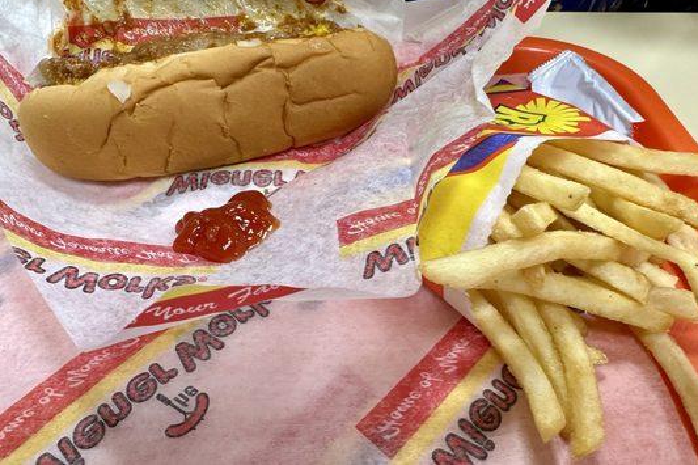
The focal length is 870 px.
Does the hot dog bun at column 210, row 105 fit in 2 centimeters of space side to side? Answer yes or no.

no

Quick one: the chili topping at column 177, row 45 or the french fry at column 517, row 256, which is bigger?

the chili topping

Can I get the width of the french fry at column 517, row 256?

0.9 centimeters

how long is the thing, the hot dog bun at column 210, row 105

15.4 centimeters

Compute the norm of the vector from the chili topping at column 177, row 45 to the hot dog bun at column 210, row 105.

3.3 centimeters

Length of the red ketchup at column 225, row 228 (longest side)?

3.8 centimeters

